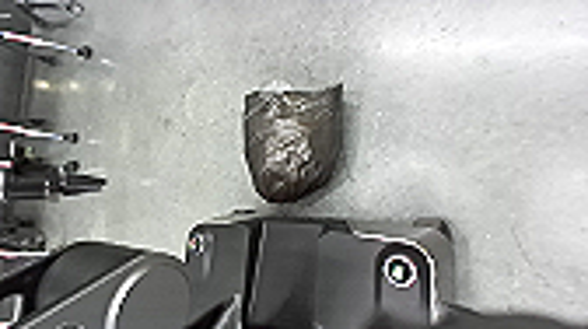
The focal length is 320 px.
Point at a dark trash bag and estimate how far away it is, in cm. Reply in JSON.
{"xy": [292, 117], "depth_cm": 83.4}
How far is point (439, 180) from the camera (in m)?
0.808
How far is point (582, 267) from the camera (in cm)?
65.3
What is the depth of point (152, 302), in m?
0.300
